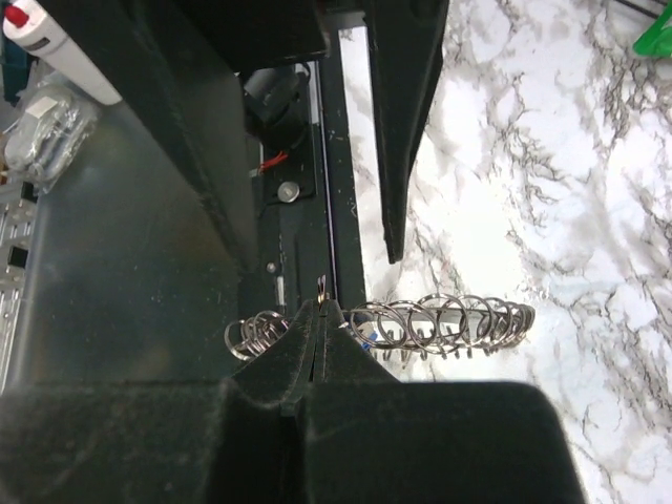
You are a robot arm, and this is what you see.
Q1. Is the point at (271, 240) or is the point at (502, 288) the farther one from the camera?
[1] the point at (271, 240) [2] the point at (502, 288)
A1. 1

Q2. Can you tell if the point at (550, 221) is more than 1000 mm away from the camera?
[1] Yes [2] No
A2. 2

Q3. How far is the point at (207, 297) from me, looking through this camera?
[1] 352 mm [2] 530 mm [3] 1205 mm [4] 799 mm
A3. 2

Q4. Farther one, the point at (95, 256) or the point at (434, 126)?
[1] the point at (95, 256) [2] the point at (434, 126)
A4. 1

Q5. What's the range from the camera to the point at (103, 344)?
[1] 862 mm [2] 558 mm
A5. 2

